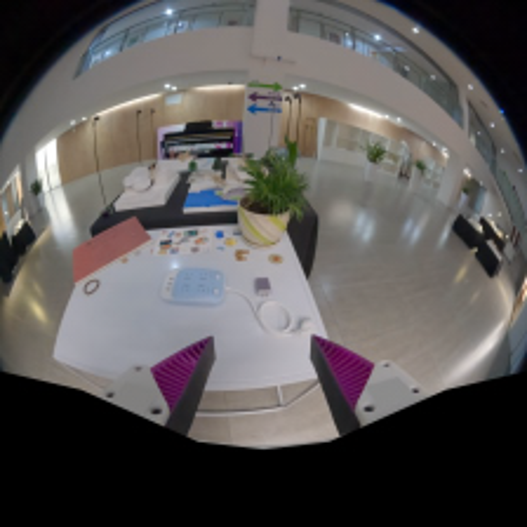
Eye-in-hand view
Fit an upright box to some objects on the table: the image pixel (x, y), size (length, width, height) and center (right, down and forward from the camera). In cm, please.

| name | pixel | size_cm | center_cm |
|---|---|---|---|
| blue power strip | [184, 285] | [18.0, 10.7, 3.8] | [-19.2, 6.8, 54.4] |

